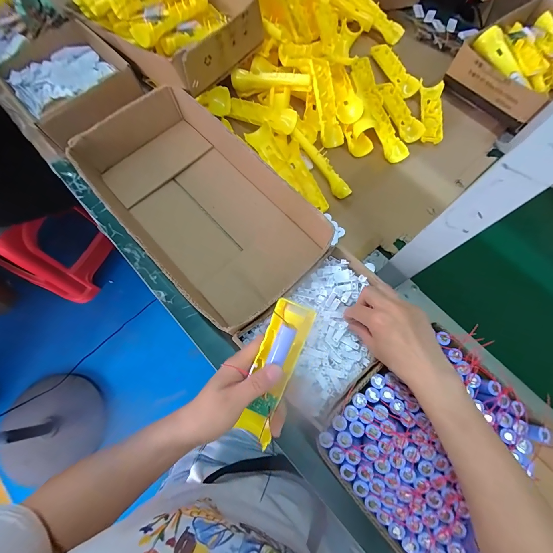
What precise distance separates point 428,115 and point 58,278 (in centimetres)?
138.1

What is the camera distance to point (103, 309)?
4.272 ft

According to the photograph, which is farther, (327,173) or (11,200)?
(11,200)

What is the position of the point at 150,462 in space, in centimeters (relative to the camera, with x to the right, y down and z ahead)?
(-12.9, 19.1, 28.1)

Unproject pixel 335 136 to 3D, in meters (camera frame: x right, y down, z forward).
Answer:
(0.120, -0.286, 0.559)

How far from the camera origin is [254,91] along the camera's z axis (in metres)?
0.586

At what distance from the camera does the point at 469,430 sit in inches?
10.69

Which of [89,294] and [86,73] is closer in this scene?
[86,73]

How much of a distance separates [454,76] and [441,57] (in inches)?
5.33

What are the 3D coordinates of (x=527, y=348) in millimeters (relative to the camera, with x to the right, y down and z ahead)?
(534, 154, 583)

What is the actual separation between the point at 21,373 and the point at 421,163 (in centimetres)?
164.5

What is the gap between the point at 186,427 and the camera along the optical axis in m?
0.271

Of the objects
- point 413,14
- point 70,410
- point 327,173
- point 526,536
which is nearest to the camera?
point 526,536

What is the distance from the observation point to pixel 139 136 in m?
0.521

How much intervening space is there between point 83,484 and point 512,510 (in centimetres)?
40.2

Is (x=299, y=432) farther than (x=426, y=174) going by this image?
No

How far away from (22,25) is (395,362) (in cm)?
100.9

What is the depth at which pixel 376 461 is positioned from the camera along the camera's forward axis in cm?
33.0

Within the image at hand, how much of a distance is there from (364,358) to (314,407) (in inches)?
3.95

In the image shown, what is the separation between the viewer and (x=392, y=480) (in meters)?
0.324

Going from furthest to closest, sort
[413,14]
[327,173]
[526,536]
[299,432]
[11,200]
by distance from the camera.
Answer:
1. [11,200]
2. [413,14]
3. [327,173]
4. [299,432]
5. [526,536]

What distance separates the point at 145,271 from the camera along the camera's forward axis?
477 mm

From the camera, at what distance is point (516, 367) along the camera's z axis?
592mm
